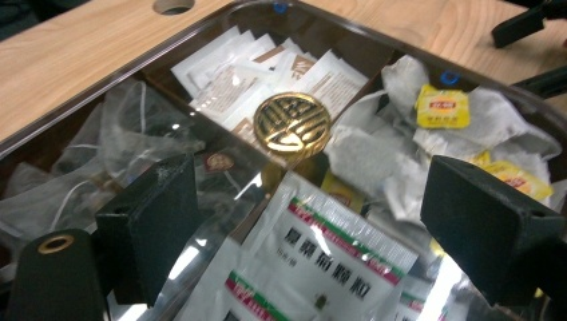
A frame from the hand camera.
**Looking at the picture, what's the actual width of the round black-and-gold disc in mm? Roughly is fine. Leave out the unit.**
31

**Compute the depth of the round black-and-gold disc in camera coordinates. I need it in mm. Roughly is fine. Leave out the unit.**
122

